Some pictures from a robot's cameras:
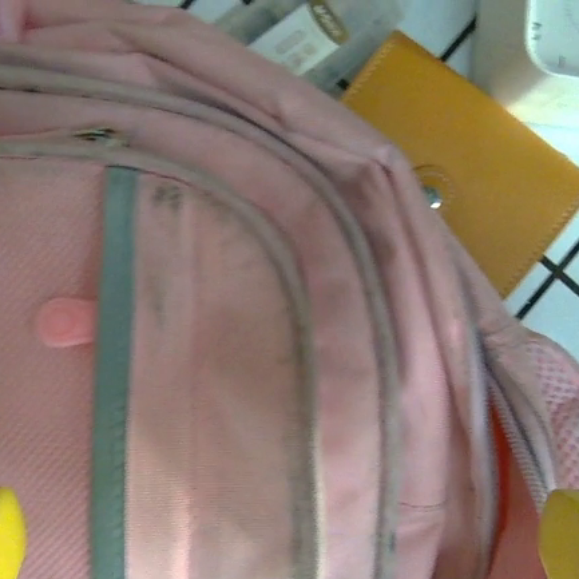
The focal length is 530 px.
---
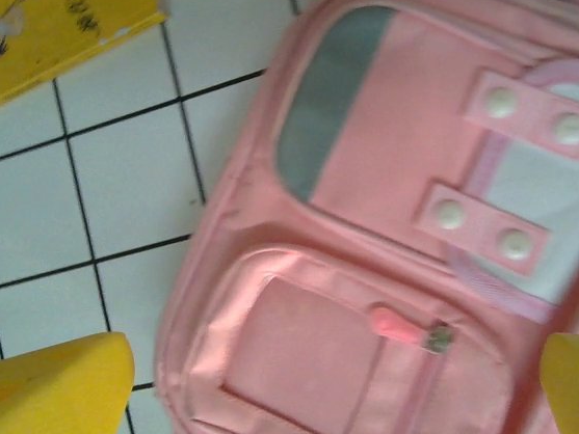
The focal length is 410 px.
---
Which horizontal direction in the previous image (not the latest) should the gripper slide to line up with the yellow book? Right.
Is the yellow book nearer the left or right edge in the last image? Left.
